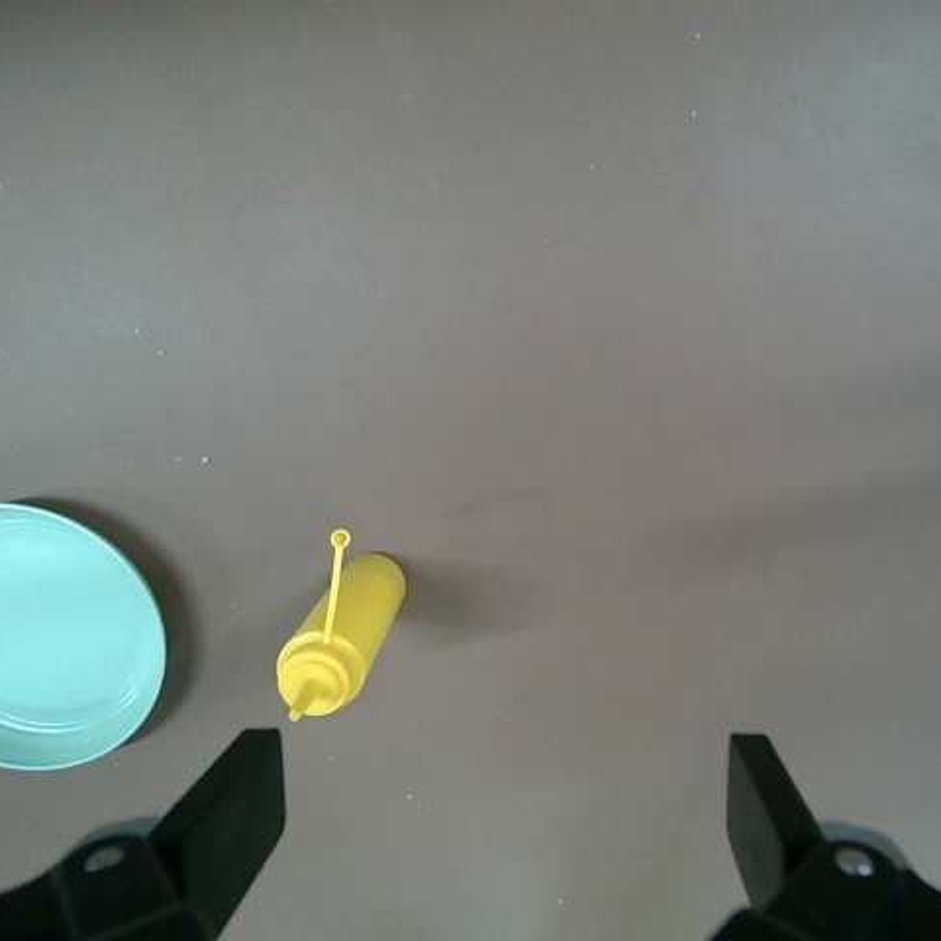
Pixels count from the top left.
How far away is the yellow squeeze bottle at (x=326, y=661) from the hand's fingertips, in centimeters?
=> Roughly 26 centimeters.
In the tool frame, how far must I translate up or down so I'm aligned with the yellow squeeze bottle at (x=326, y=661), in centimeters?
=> Down by 6 centimeters.
